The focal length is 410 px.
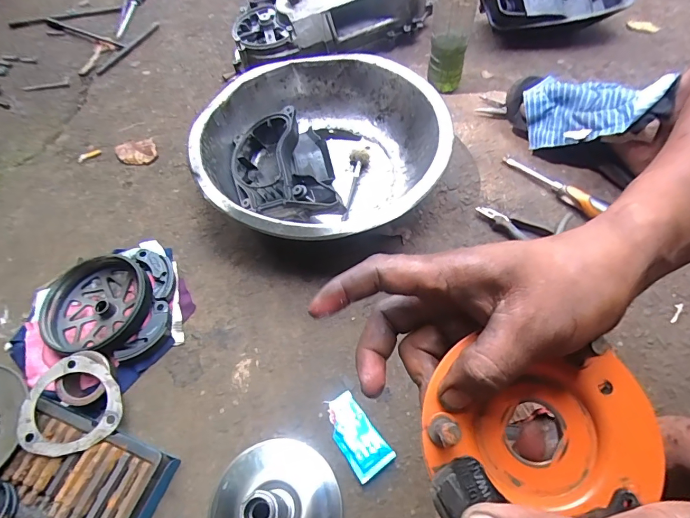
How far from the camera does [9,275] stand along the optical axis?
1.958 ft

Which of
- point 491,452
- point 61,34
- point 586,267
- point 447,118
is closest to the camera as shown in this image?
point 586,267

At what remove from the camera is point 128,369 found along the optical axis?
49.5 cm

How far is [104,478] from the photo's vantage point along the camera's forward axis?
0.415m

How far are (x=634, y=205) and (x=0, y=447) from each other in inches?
23.94

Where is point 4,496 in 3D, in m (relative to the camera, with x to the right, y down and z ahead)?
(-0.347, 0.241, 0.413)

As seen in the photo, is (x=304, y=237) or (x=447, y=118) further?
(x=447, y=118)

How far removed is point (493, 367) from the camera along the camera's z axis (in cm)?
17.8

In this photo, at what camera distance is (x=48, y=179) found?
0.713m

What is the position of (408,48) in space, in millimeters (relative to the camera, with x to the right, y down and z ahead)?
(130, -430, 827)

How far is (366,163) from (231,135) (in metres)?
0.223

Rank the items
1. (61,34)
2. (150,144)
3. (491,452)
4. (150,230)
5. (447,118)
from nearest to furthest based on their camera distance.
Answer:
(491,452) → (447,118) → (150,230) → (150,144) → (61,34)

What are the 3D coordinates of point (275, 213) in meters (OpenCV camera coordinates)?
(-0.099, -0.065, 0.579)

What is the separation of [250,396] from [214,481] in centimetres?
9.2

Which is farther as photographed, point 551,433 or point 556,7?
point 556,7

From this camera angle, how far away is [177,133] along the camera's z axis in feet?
2.484

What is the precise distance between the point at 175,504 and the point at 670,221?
19.21 inches

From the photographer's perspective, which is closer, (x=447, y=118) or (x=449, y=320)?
(x=449, y=320)

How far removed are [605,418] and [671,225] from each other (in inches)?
3.94

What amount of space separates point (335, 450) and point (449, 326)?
0.282 m

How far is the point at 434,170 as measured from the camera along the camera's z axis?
1.684 feet

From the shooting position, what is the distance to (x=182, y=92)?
82.7 centimetres

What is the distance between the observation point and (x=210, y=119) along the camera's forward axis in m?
0.604
